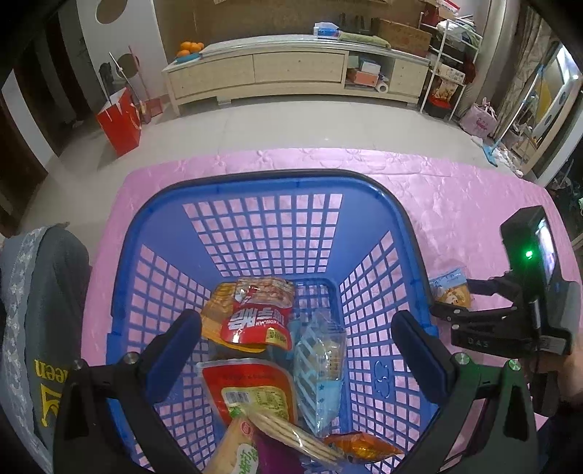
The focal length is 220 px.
[request] Out of the surface at 390,275 and the surface at 177,271, which is closer in?
[reply] surface at 390,275
[request] How do the surface at 386,348 and the surface at 194,152 compare, which is closer to the camera?
[reply] surface at 386,348
[request] Need to know the nearer one: the surface at 383,286 or the surface at 124,147.
[reply] surface at 383,286
[request] Tell me if the surface at 378,327 is beyond 6 cm from the camera. Reply YES or NO.
[reply] YES
[request] How far from the surface at 386,348 is the surface at 194,152? Answer in centimeters. Leave out the unit.
[reply] 116.6
[request] Please compute the straight-line distance between the surface at 177,271 and the surface at 378,327. Answer in centimeters. Leave out the unit.
[reply] 15.9
